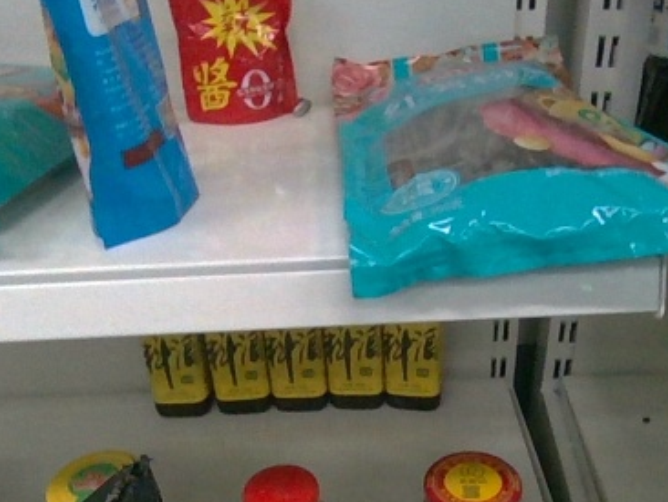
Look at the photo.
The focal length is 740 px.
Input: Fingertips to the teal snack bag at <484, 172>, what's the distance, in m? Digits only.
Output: 0.295
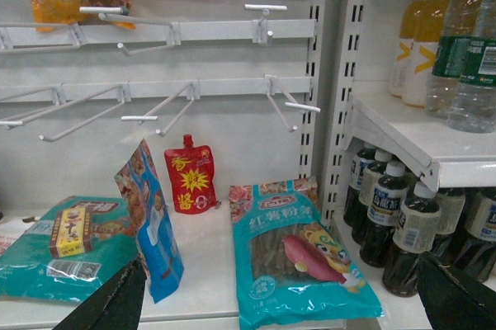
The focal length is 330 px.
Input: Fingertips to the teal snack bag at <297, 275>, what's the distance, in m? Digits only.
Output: 0.417
